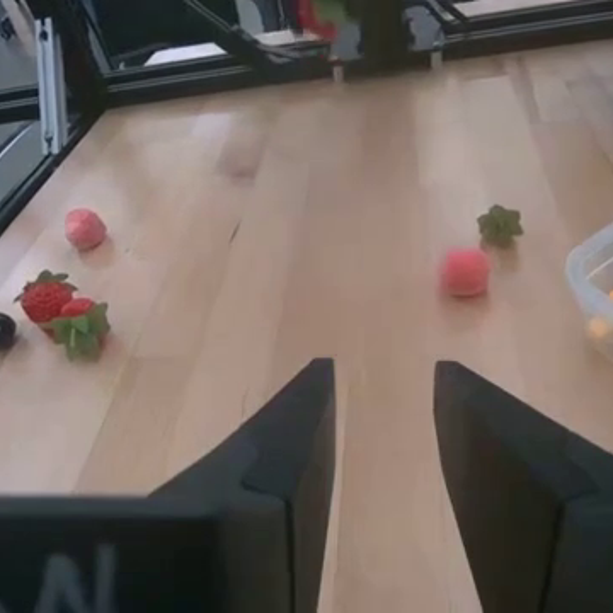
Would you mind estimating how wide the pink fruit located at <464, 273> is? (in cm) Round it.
3 centimeters.
